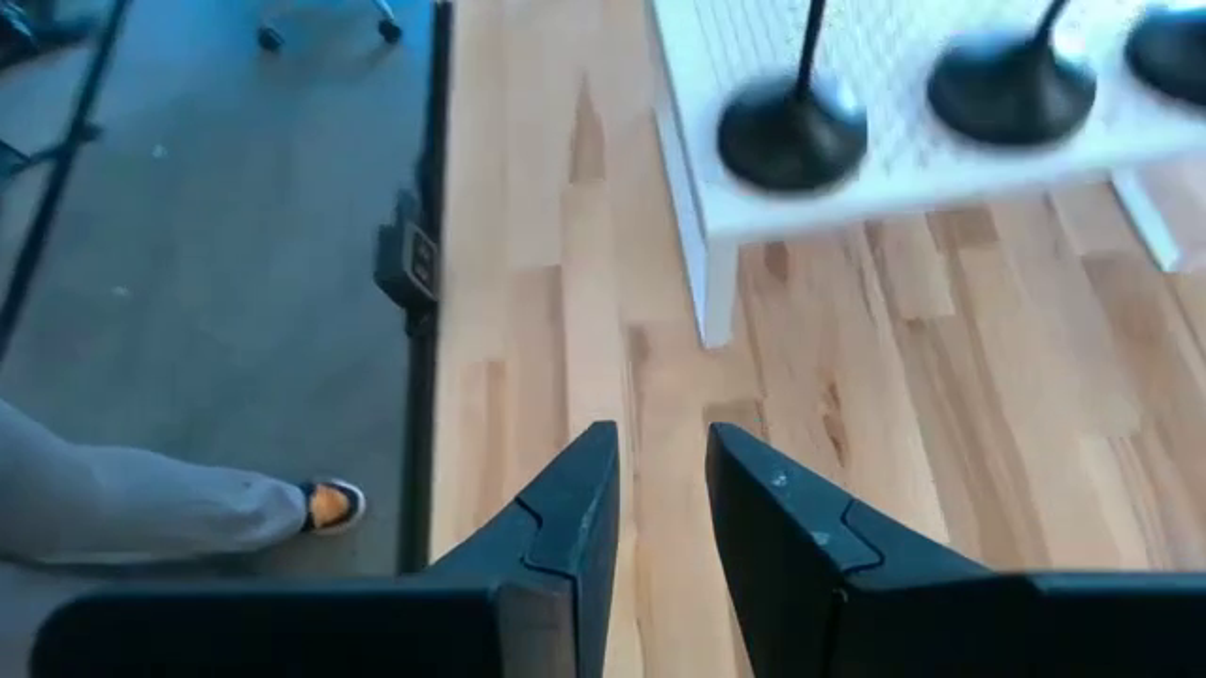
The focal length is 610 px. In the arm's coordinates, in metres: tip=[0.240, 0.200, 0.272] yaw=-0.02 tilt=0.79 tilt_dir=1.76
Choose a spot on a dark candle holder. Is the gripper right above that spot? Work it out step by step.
Dark candle holder: at (1010, 83)
Where the gripper would land: (727, 561)
Offset right in the image: about 0.140 m
Offset up in the image: about 0.184 m
Image right, in the arm's axes = (cos(yaw), sin(yaw)) = (cos(-0.02), sin(-0.02)) = (1.000, -0.020)
Image up, in the arm's axes = (-sin(yaw), cos(yaw)) = (0.020, 1.000)
Move = offset right * image right + offset up * image up = 0.140 * (1.000, -0.020) + 0.184 * (0.020, 1.000) = (0.144, 0.181) m
Goal = tip + move = (0.240, 0.200) + (0.144, 0.181) = (0.384, 0.381) m
Length of the move = sqrt(0.144^2 + 0.181^2) = 0.231 m
Lined up (within 0.02 m)? 0.231 >= 0.02, so no
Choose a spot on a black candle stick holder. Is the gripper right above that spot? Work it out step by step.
Black candle stick holder: at (794, 121)
Where the gripper would land: (727, 561)
Offset right in the image: about 0.046 m
Offset up in the image: about 0.171 m
Image right, in the arm's axes = (cos(yaw), sin(yaw)) = (cos(-0.02), sin(-0.02)) = (1.000, -0.020)
Image up, in the arm's axes = (-sin(yaw), cos(yaw)) = (0.020, 1.000)
Move = offset right * image right + offset up * image up = 0.046 * (1.000, -0.020) + 0.171 * (0.020, 1.000) = (0.049, 0.170) m
Goal = tip + move = (0.240, 0.200) + (0.049, 0.170) = (0.289, 0.370) m
Length of the move = sqrt(0.049^2 + 0.170^2) = 0.177 m
Lined up (within 0.02 m)? 0.177 >= 0.02, so no
